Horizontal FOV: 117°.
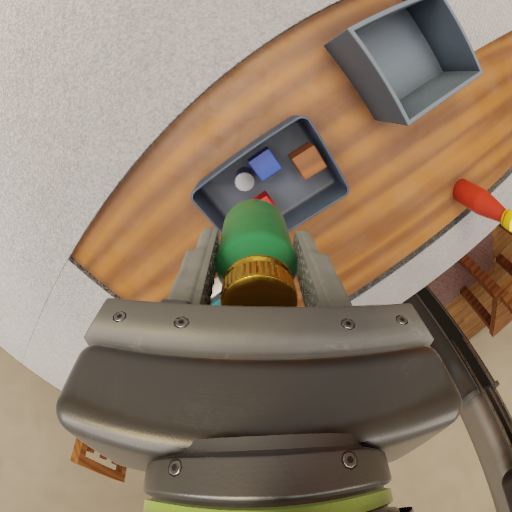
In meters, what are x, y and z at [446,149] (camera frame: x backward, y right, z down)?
(-0.290, 0.300, -0.168)

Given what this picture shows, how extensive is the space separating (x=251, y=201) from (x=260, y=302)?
0.085m

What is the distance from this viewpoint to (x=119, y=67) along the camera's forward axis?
0.211 meters

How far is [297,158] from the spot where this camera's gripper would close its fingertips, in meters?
0.154

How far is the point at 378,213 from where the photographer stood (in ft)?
1.144

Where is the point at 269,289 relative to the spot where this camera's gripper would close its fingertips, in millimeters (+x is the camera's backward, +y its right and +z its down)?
(51, 6, 24)

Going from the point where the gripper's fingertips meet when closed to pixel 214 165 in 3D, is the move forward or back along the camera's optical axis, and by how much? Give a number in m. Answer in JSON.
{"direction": "forward", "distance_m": 0.140}

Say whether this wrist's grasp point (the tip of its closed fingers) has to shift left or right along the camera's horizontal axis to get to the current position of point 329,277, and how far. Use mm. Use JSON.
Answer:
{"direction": "right", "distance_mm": 35}

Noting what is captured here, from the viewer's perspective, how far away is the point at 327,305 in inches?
3.89

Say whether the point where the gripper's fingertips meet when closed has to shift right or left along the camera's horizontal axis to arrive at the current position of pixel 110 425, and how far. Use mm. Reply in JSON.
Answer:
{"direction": "left", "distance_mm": 32}

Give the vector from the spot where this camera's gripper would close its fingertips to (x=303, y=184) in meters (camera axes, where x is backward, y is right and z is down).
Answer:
(-0.156, 0.063, -0.086)

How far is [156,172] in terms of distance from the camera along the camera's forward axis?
30.2cm

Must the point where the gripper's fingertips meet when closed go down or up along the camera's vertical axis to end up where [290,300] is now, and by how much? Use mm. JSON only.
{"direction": "down", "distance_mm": 30}

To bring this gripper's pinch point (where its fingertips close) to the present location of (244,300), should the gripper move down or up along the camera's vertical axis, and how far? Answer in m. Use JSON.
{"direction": "down", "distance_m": 0.029}

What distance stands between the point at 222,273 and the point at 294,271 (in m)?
0.041

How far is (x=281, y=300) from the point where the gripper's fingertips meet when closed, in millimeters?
57

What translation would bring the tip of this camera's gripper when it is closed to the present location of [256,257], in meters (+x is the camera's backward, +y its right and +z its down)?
(0.042, 0.000, 0.009)

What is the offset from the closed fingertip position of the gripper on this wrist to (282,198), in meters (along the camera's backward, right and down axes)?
(-0.165, 0.035, -0.068)

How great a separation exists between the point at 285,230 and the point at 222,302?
6.4 cm

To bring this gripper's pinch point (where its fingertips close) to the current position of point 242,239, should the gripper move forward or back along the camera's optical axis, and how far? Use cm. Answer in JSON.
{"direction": "back", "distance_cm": 3.2}
